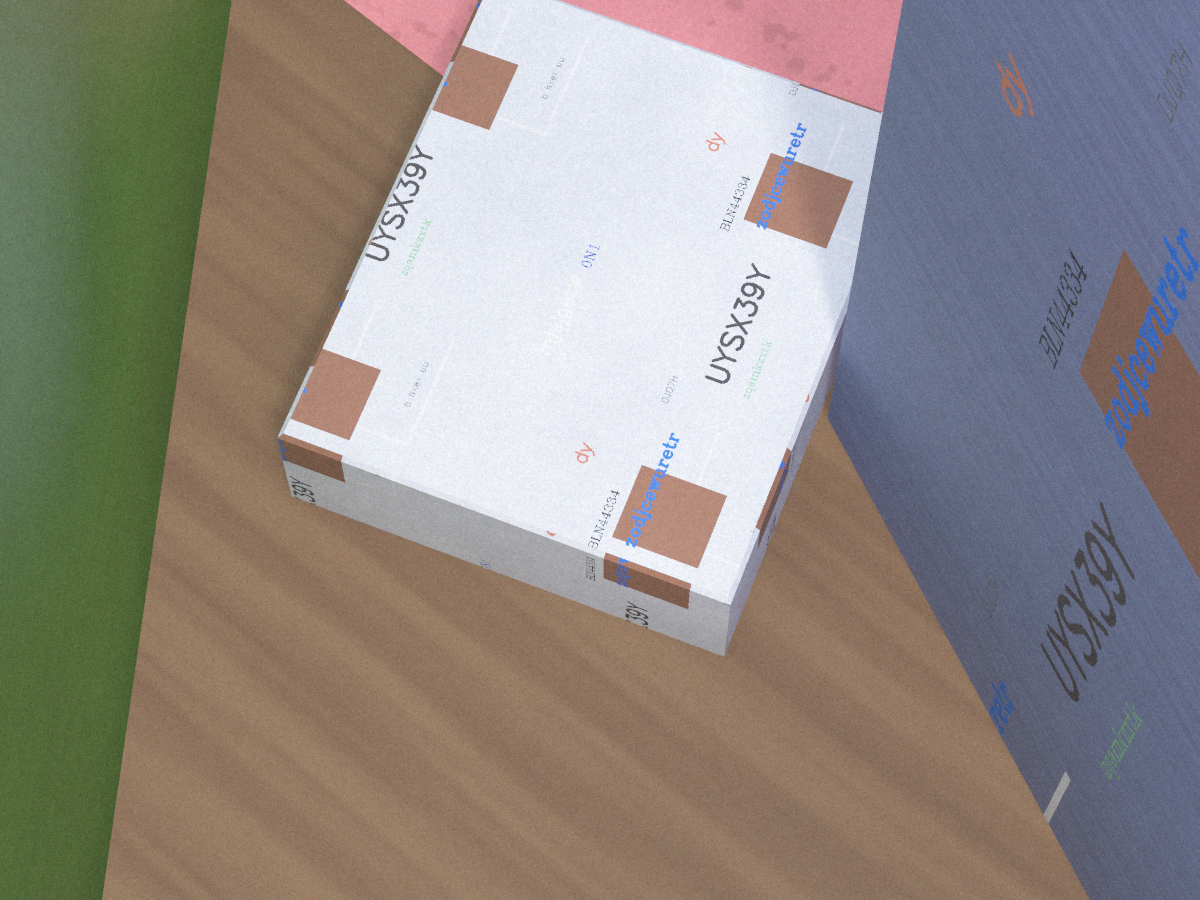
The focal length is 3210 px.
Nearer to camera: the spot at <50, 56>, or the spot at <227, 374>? The spot at <50, 56>.
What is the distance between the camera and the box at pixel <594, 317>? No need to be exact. That's 507 millimeters.
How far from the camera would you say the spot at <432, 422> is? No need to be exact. 501 millimeters, roughly.
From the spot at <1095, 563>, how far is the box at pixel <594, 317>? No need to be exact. 113 millimeters
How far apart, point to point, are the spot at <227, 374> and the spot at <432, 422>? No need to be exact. They're about 49 millimeters apart.
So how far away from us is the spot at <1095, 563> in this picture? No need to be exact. 423 millimeters.
